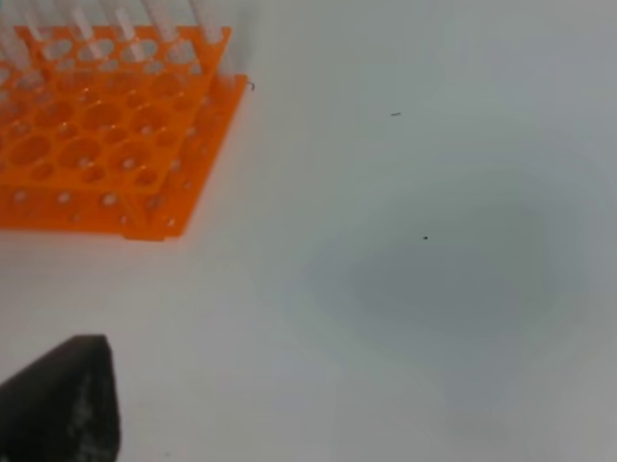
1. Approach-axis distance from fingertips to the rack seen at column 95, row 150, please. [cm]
36.2 centimeters
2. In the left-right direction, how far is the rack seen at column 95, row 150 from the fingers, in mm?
Left by 184 millimeters
